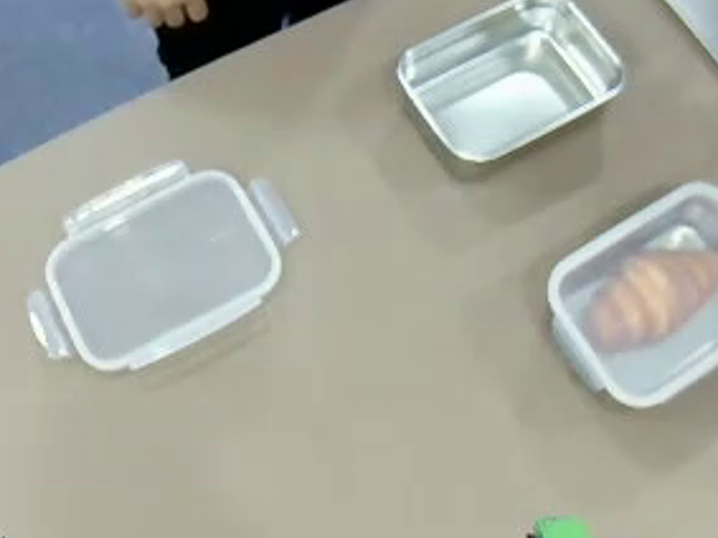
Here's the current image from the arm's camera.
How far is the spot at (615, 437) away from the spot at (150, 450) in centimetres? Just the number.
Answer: 37.8
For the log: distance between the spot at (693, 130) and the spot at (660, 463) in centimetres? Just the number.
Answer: 31.9
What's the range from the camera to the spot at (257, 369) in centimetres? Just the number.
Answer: 74.4
